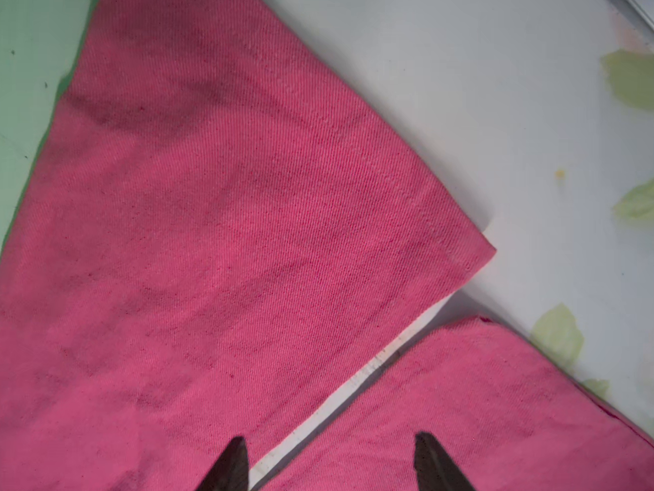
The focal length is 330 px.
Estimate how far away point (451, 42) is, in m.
0.146
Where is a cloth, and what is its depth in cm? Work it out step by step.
Location: (238, 235)
Edges: (10, 232), (358, 368)
Span in the image = √((358 - 10)² + (368 - 232)²) = 374 px
True span ≈ 22.7 cm
Depth = focal length × true span / span in the image = 330 × 22.7 / 374 = 20.0 cm
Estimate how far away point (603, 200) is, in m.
0.166
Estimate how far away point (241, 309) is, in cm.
20.5
